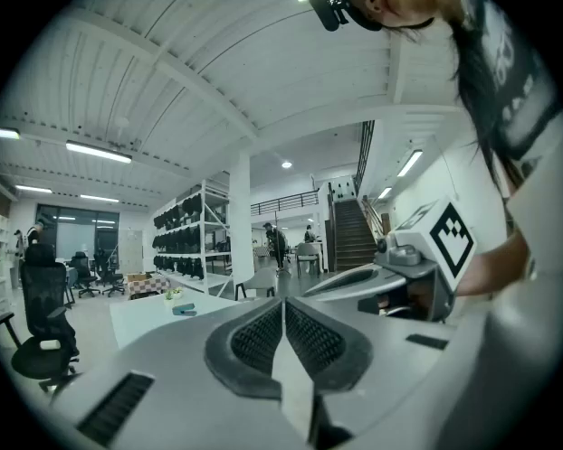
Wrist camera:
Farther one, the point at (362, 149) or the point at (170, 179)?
the point at (362, 149)
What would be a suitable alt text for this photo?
Wide-angle view from a gripper in a bright indoor workspace with shelves, a staircase and a person close by on the right.
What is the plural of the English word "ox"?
Oxen
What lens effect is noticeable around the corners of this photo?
The corners are black and rounded off, as with a fisheye lens.
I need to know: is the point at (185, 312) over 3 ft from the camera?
no
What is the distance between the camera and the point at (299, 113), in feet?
approximately 5.6 ft
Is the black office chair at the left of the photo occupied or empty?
The chair is empty.
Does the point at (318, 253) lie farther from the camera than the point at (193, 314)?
yes
